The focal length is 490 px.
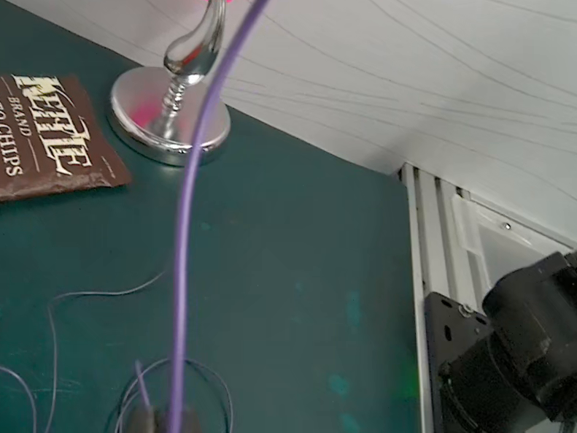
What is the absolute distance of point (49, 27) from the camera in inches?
22.61

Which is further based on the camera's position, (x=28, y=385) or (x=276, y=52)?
(x=276, y=52)

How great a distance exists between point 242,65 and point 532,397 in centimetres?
44.6

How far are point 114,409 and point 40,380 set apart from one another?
5.4 centimetres

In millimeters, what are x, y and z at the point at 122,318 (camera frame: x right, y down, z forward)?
(-131, 75, 377)

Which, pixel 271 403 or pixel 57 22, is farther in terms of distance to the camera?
pixel 57 22

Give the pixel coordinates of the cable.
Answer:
(180,263)

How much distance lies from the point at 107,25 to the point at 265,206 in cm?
34.3

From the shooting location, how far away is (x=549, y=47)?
0.60m

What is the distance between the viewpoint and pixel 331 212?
22.71 inches

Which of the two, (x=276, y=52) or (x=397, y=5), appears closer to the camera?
(x=397, y=5)

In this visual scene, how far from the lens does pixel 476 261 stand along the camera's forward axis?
63.4cm

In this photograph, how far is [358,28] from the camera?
0.61 metres

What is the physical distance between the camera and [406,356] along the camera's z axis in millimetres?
493

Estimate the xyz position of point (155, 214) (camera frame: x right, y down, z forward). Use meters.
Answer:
(-0.129, -0.002, 0.459)

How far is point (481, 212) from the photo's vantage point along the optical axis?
2.316ft

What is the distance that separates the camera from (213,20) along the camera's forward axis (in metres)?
0.47

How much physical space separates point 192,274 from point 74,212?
0.387ft
